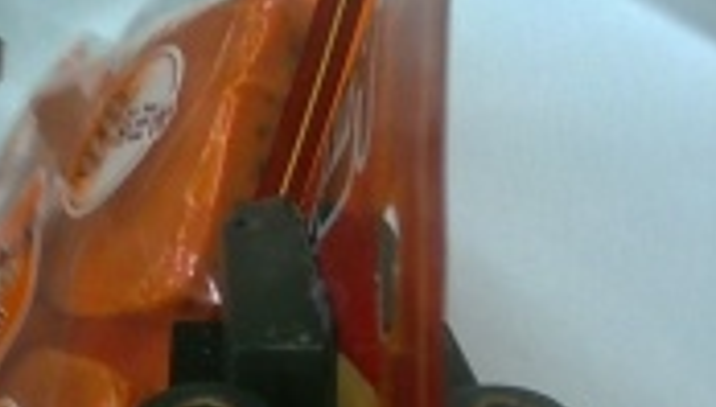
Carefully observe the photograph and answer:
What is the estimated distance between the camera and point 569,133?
0.232 metres

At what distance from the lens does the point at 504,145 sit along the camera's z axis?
0.235 m

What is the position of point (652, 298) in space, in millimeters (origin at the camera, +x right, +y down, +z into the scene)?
(62, 21, 205)

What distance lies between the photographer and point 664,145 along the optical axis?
0.734 feet

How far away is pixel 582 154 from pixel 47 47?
184 mm

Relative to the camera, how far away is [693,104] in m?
0.228

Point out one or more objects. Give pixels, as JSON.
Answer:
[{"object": "foil", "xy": [174, 224]}]

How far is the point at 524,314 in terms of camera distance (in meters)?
0.210

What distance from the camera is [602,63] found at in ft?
0.788

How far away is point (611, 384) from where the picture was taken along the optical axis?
197mm

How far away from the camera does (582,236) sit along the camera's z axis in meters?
0.217

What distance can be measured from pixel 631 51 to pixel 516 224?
0.056m

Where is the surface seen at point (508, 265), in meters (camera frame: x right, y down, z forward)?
(0.034, 0.015, 0.218)
